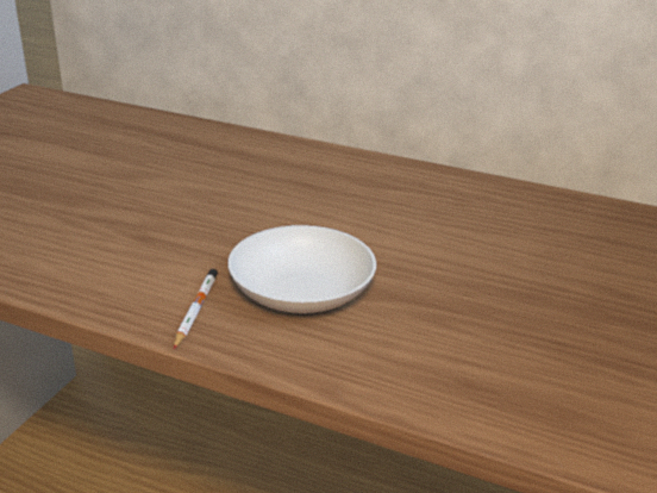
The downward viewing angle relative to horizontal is 30 deg.
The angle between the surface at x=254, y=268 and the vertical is 53 deg.
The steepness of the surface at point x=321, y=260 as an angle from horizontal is 32 deg.
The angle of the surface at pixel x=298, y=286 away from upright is 90 deg.
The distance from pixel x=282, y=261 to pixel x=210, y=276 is 3in.
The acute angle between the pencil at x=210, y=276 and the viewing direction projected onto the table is 8 deg.
